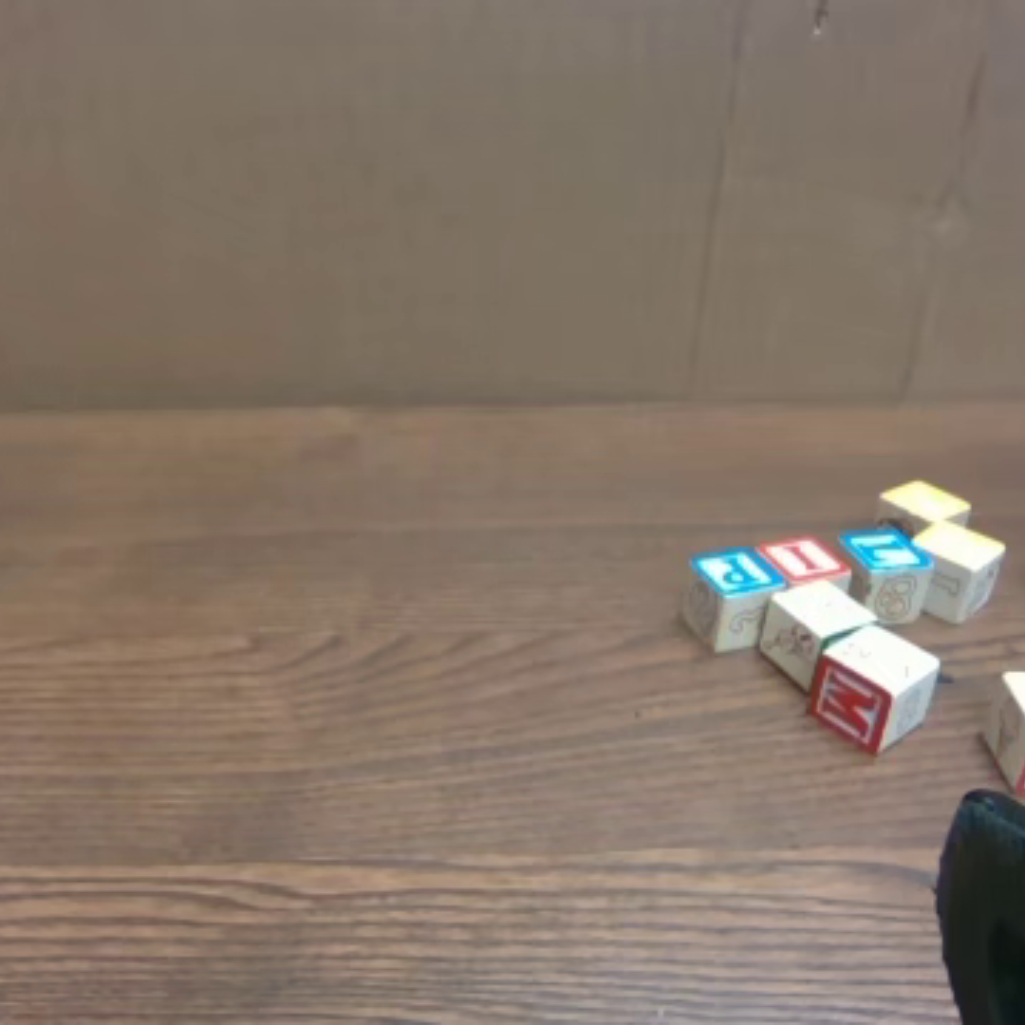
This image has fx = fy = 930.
the pale wooden block @ (x=875, y=679) physical width ... 0.040 metres
